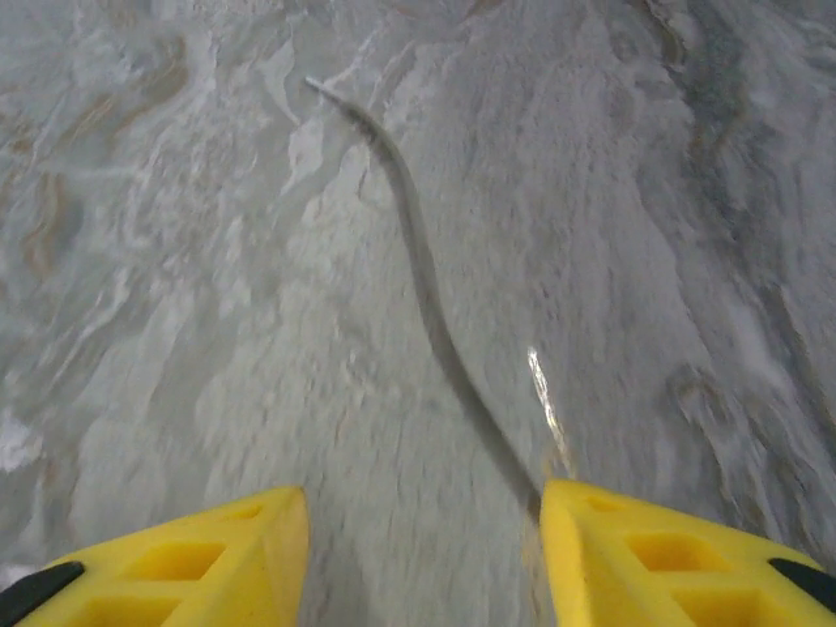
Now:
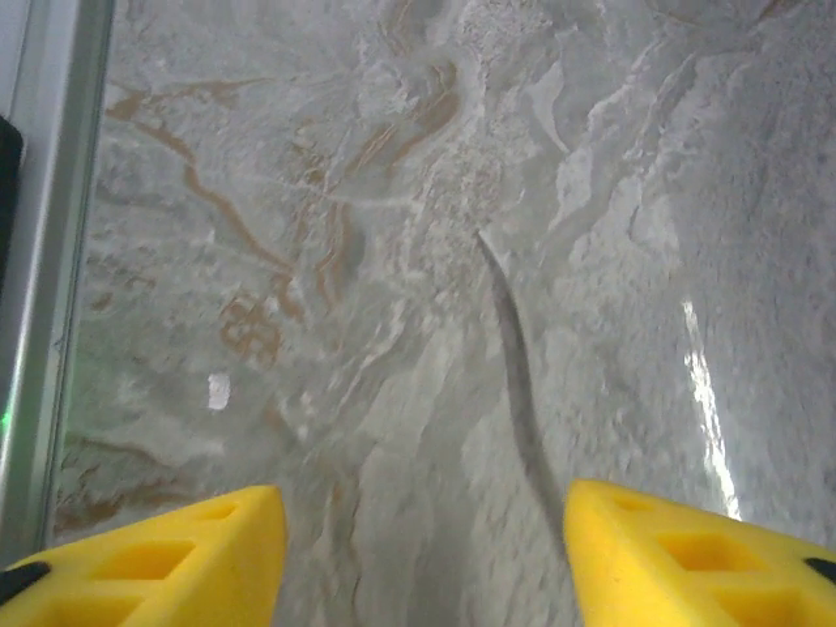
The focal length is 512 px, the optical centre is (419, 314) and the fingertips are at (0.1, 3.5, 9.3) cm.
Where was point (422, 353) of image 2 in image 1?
[150, 318]
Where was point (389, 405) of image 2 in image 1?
[113, 373]
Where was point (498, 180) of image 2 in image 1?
[230, 149]
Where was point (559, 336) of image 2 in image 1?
[293, 290]
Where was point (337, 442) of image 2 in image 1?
[51, 419]
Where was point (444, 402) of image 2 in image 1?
[175, 364]
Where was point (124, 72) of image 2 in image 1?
out of view
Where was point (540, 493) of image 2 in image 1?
[277, 438]
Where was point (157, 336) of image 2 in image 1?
out of view
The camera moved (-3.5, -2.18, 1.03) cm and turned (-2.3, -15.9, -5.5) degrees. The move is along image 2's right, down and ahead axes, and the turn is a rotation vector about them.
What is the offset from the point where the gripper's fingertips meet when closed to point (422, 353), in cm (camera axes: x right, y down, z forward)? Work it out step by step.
In image 1: (150, 318)
Lens distortion: small
Without the rotation = (150, 318) rotated by (2.3, 15.9, 5.5) degrees = (313, 281)
Shift in x = 313 - 422 = -109 px
Pixels from centre = 313 - 419 = -106 px
Depth = (focal length × move right - pixels from centre × move ahead) / shift = (512 × (-3.5) - (-106) × 1.03) / (-109) = (-1792 - (-109.18)) / (-109) = -1682.82 / (-109) = 15.4 cm
Right of the camera = (x - centre x) × depth / focal length = (422 - 419) × 15.4 / 512 = 0.1 cm
Down from the camera = (y - centre y) × depth / focal length = (353 - 314) × 15.4 / 512 = 1.2 cm
Offset = (right, down, depth) - fingertips = (0.1, 1.2, 15.4) - (0.1, 3.5, 9.3) = (0.0, -2.3, 6.1) cm
Between the fingers? no
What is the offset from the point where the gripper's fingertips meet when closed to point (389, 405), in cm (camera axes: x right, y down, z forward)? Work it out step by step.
In image 1: (113, 373)
Lens distortion: small
Without the rotation = (113, 373) rotated by (2.3, 15.9, 5.5) degrees = (280, 327)
Shift in x = 280 - 389 = -109 px
Pixels from centre = 280 - 419 = -139 px
Depth = (focal length × move right - pixels from centre × move ahead) / shift = (512 × (-3.5) - (-139) × 1.03) / (-109) = (-1792 - (-143.17)) / (-109) = -1648.83 / (-109) = 15.1 cm
Right of the camera = (x - centre x) × depth / focal length = (389 - 419) × 15.1 / 512 = -0.9 cm
Down from the camera = (y - centre y) × depth / focal length = (405 - 314) × 15.1 / 512 = 2.7 cm
Offset = (right, down, depth) - fingertips = (-0.9, 2.7, 15.1) - (0.1, 3.5, 9.3) = (-1.0, -0.8, 5.8) cm
Between the fingers? no
